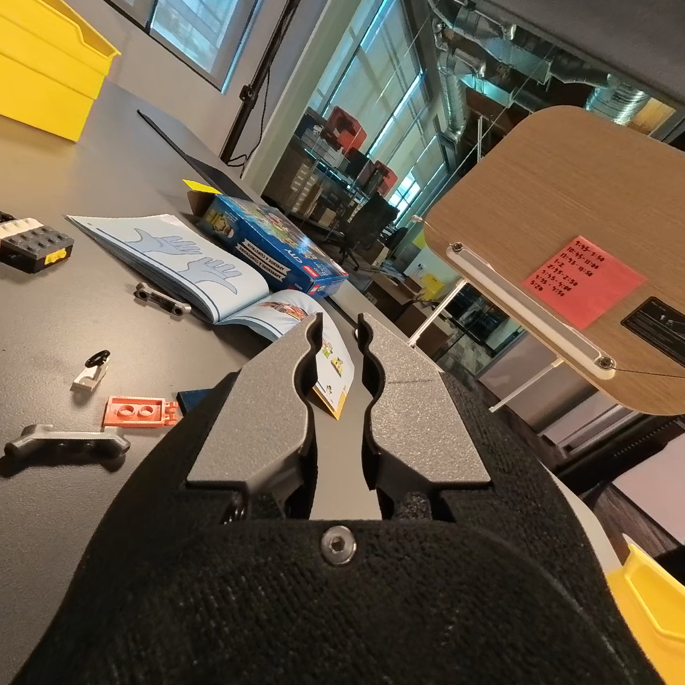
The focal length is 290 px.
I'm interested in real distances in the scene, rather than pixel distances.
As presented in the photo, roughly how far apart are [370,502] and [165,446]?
0.164 metres

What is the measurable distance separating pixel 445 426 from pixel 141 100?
2.989ft

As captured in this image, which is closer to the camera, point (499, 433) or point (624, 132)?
point (499, 433)

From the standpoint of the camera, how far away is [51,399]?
0.128 meters

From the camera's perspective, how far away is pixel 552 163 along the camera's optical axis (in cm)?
35.2

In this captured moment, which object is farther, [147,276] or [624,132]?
[624,132]

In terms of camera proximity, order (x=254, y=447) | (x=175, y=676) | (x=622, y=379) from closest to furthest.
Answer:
(x=175, y=676) < (x=254, y=447) < (x=622, y=379)

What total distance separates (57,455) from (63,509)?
0.022 m

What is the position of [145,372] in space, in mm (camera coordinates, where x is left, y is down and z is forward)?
(112, 17, 166)

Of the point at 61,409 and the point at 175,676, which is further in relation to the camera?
the point at 61,409

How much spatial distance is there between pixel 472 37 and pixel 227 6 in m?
2.343

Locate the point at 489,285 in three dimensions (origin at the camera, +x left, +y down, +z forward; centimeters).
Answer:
(-17.0, -6.5, 33.8)

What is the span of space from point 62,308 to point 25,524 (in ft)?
0.380

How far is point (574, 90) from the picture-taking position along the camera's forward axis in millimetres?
2994

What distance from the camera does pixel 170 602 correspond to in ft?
0.143

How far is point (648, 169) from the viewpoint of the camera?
31.7 centimetres

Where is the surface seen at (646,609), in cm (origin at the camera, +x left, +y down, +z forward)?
(-11.9, 10.5, 11.5)

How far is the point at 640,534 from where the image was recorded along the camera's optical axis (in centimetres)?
305.2

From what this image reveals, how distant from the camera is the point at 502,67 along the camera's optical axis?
10.927 feet

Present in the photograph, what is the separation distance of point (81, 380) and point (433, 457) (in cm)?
16.1

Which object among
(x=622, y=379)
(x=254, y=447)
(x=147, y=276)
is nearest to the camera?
(x=254, y=447)

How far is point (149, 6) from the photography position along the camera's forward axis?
2.141m

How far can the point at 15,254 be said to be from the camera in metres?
0.161
